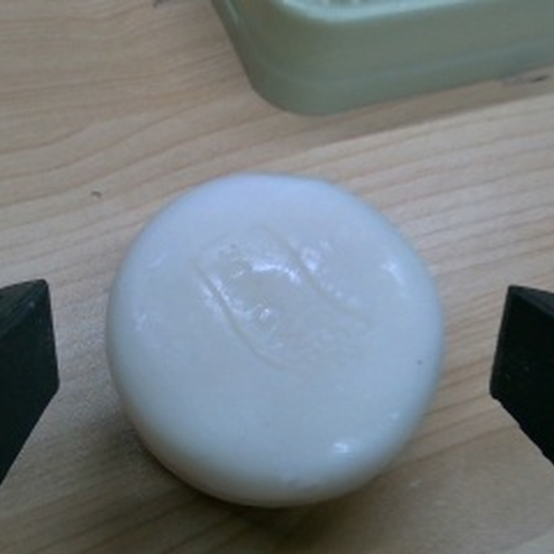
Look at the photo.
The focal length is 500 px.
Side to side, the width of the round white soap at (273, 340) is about 6.2cm.
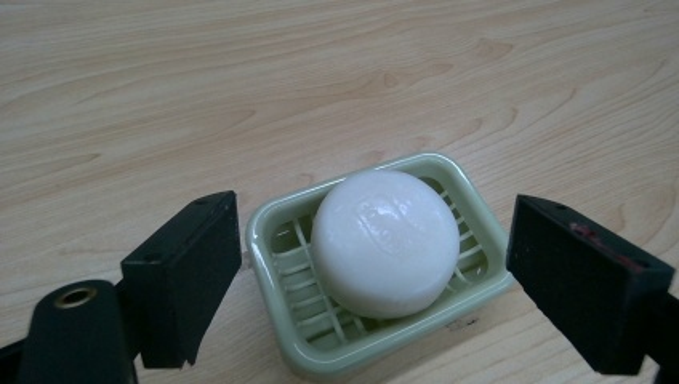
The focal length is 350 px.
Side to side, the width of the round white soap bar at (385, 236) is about 6.4cm.
